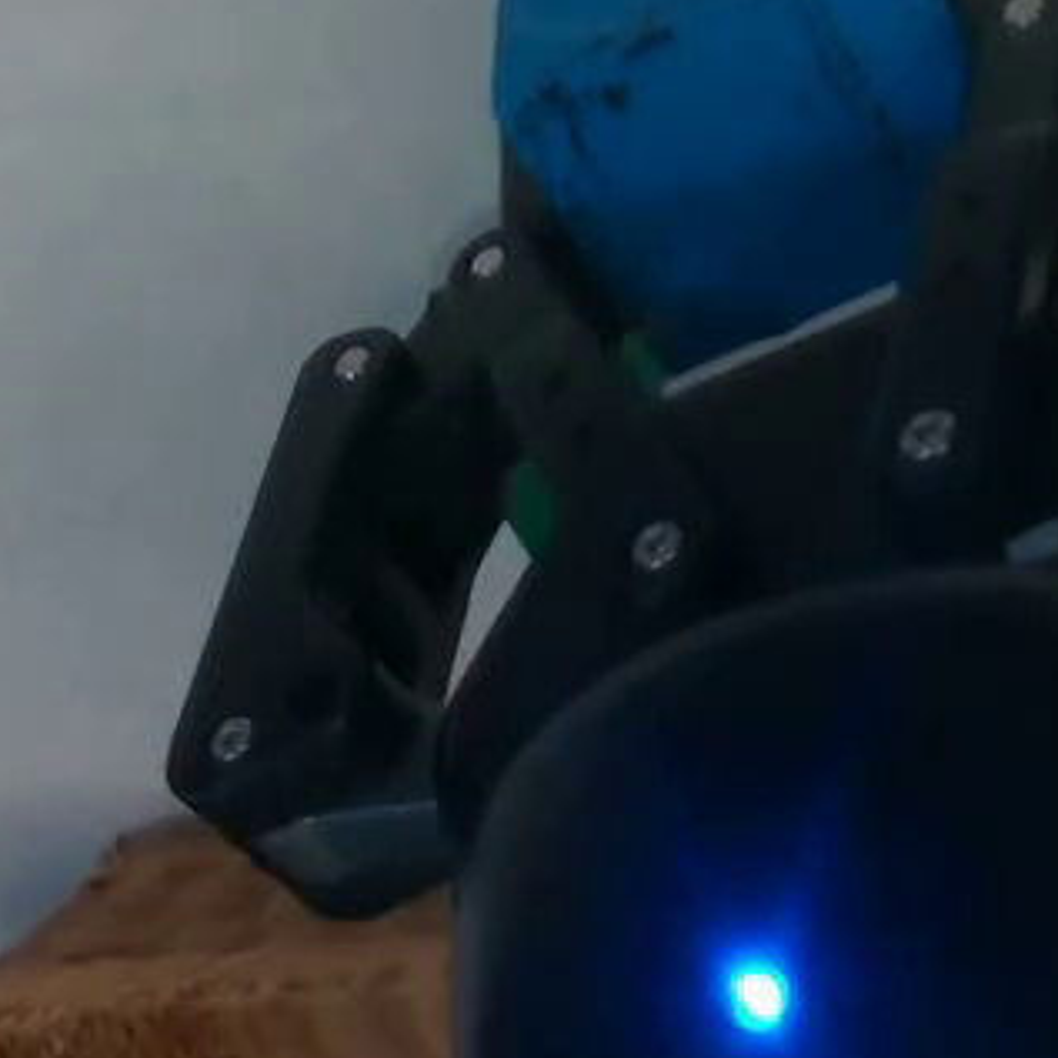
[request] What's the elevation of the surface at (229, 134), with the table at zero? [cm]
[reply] It's 0.0 cm up.
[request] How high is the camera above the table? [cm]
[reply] The camera is at 33.5 cm.
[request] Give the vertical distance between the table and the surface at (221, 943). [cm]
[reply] It's 5.5 cm up.
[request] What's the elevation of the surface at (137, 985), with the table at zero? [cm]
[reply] It's 6.5 cm up.
